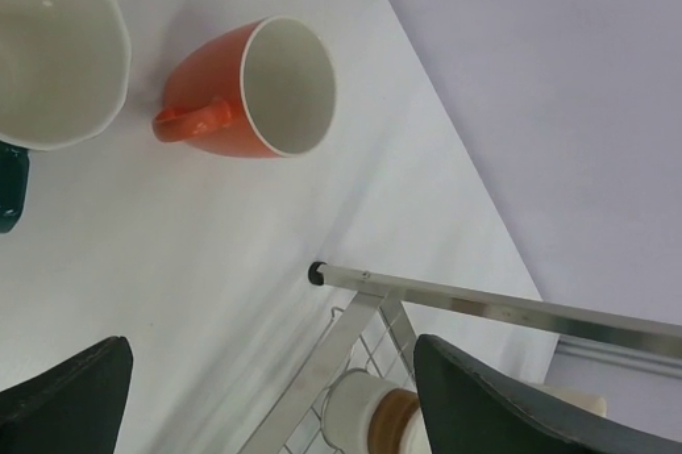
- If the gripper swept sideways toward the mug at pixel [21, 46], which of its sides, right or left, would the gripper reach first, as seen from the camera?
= right
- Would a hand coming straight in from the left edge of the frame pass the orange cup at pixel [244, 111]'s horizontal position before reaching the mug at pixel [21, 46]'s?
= no
